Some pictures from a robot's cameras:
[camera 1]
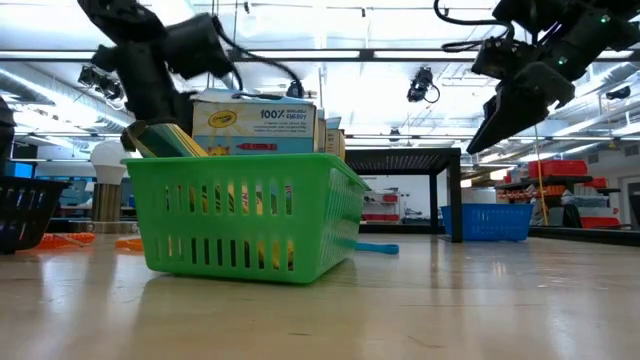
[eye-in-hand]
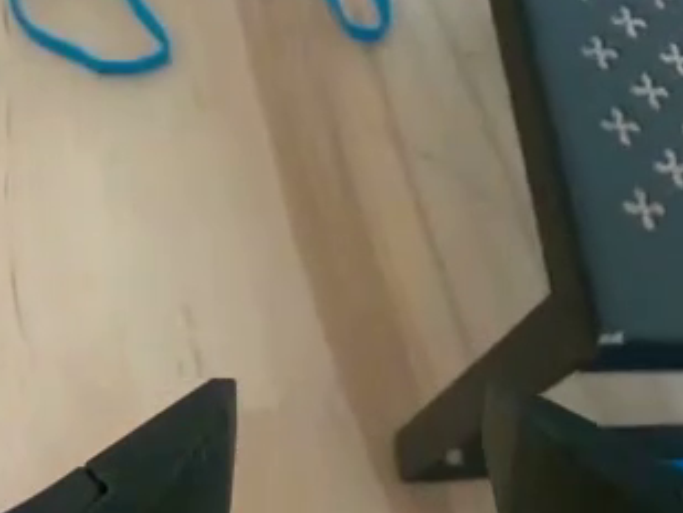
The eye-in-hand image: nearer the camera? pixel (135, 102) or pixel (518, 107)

pixel (518, 107)

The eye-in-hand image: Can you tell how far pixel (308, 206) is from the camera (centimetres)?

26.6

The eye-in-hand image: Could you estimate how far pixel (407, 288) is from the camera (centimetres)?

25.9

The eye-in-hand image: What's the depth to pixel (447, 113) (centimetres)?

29.7

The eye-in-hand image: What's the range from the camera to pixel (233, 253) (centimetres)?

25.2

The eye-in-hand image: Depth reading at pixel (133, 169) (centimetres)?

25.9

